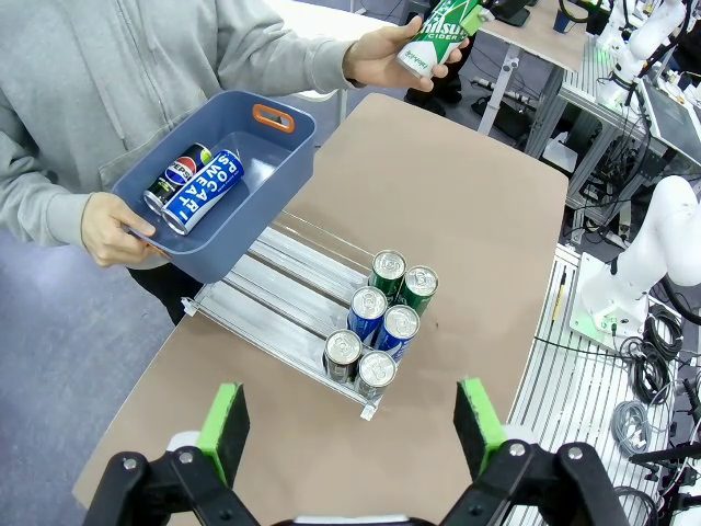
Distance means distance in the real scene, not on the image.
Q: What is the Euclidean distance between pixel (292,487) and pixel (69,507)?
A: 137.0 cm.
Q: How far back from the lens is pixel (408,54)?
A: 42.7 cm.
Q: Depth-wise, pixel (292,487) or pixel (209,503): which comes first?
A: Pixel (209,503).
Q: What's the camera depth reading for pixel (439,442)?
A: 59.9 cm.
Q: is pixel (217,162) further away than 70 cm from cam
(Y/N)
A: N.
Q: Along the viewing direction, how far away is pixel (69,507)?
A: 109.5 cm.
